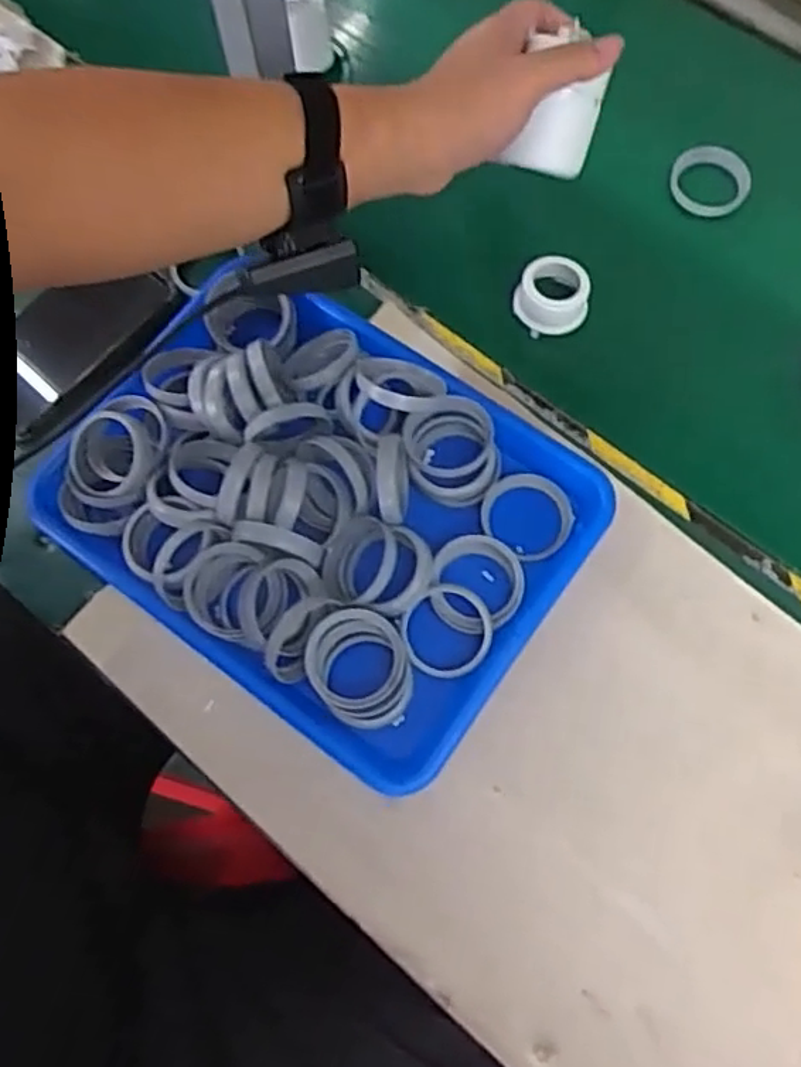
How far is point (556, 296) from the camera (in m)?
0.598
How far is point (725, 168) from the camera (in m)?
0.643
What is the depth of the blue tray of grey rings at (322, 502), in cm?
54.7
